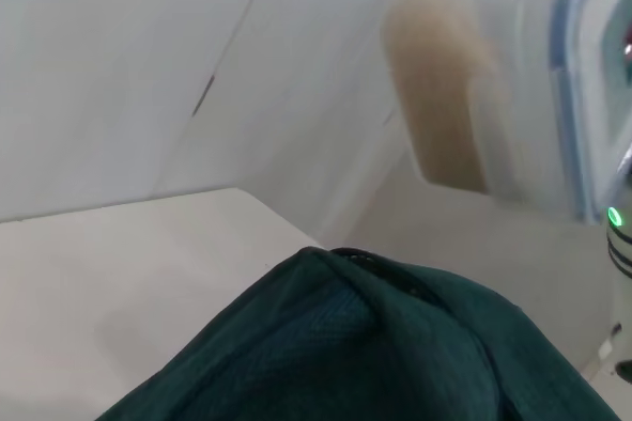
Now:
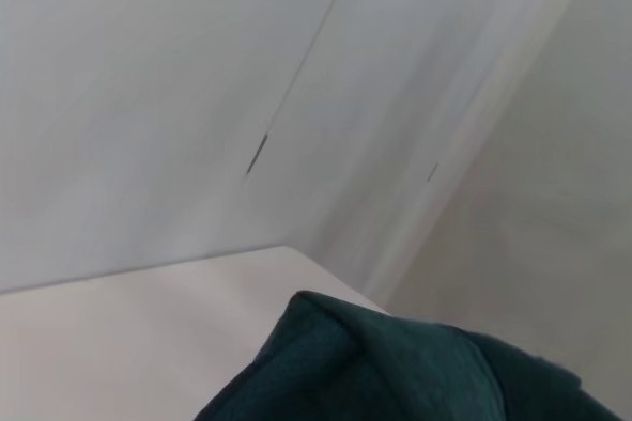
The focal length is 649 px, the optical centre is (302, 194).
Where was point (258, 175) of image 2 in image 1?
[204, 117]
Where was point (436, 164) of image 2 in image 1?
[392, 108]
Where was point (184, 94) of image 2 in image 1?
[121, 31]
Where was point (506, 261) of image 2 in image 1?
[456, 206]
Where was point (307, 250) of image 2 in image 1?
[257, 193]
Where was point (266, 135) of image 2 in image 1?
[212, 75]
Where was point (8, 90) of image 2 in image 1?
out of view
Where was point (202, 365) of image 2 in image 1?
[139, 308]
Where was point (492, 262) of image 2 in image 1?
[443, 206]
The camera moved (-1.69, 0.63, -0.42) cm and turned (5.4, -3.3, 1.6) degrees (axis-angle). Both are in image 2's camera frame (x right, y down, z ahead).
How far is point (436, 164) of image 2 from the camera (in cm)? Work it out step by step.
In image 1: (392, 108)
Lens distortion: small
Corrected for the turn = (392, 108) rotated by (-5.4, 3.3, -1.6) degrees = (428, 166)
Disparity in x = 428 - 436 = -8 px, too small to triangulate
Depth: about 134.5 cm
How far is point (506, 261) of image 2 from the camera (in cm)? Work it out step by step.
In image 1: (456, 206)
Lens distortion: small
Corrected for the turn = (456, 206) rotated by (-5.4, 3.3, -1.6) degrees = (498, 263)
Disparity in x = 498 - 506 = -8 px, too small to triangulate
Depth: about 165.3 cm
